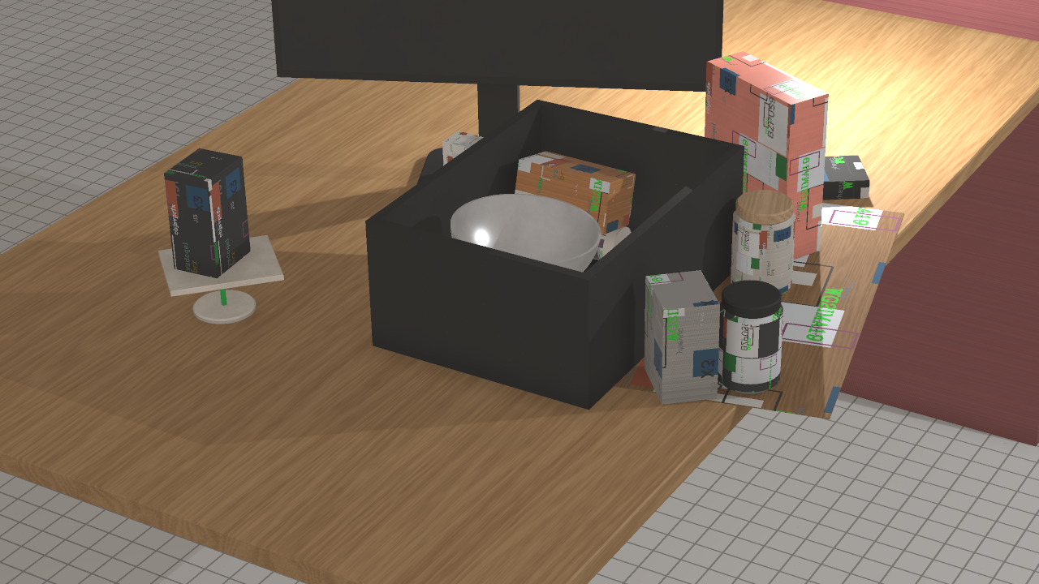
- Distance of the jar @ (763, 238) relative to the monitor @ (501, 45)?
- 0.49 m.
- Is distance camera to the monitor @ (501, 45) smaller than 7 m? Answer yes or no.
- Yes.
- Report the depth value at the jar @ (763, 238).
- 2.64 m.
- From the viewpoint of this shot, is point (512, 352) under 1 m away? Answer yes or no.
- No.
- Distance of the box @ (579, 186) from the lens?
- 2.70 m.
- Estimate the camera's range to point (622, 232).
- 2.74 m.
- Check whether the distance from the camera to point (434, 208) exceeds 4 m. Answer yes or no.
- No.
